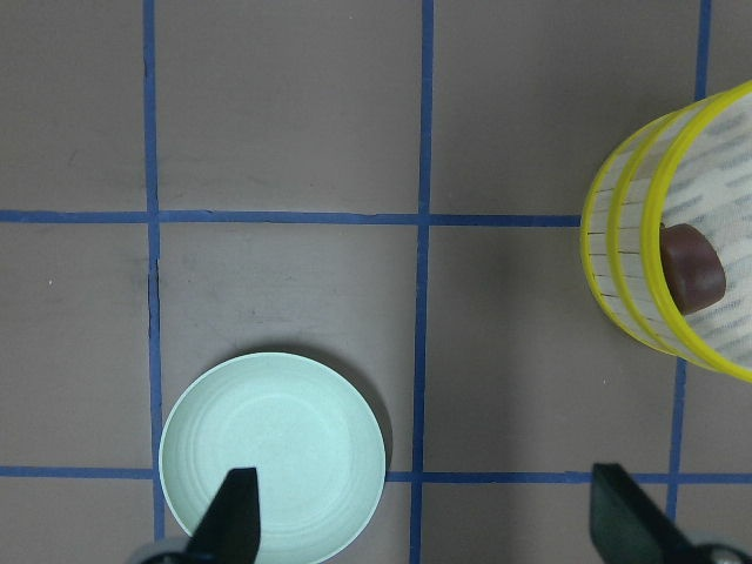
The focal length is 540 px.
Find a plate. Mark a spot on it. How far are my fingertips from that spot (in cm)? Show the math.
Where the fingertips would meet: at (421, 479), depth ≈ 16.0 cm
Plate: at (273, 451), depth ≈ 50.3 cm
Forward = object depth − fingertip depth = 50.3 − 16.0 = 34.3 cm
Right of the fingertips ≈ -11.0 cm
Down from the fingertips ≈ 9.7 cm
Straight-line distance = √(forward² + right² + down²) = √(34.3² + (-11.0)² + 9.7²) = 37.3 cm
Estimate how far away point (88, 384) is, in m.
0.500
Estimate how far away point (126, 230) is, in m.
0.488
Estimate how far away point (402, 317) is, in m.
0.496
